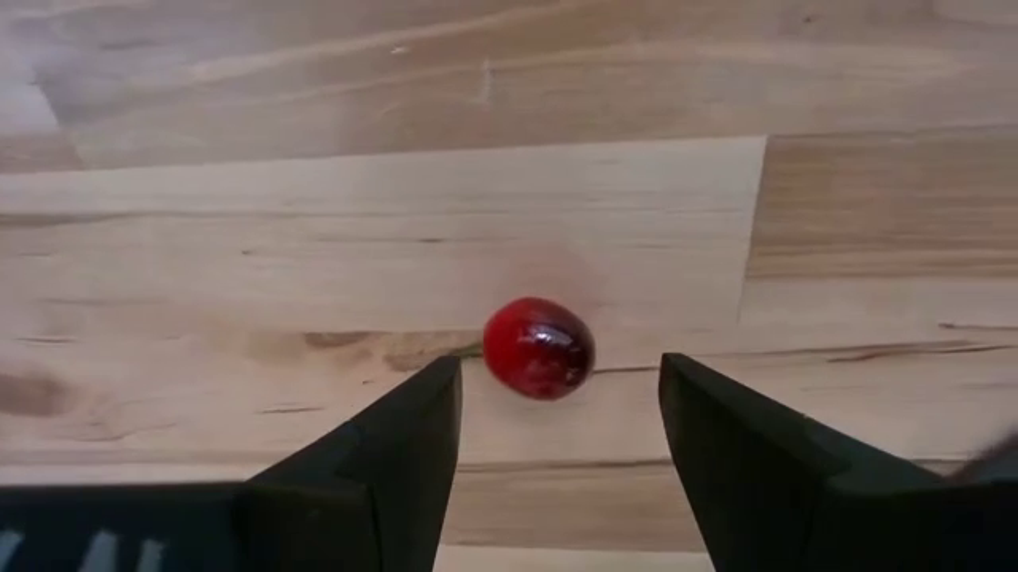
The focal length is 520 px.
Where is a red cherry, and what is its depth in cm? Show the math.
Location: (538, 348)
Endpoints: (499, 310), (576, 388)
Size in the image = √((576 - 499)² + (388 - 310)²) = 110 px
True size ≈ 2.3 cm
Depth = focal length × true size / size in the image = 520 × 2.3 / 110 = 10.9 cm
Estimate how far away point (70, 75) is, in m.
0.102
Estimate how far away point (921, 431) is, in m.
0.133
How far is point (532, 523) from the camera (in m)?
0.165
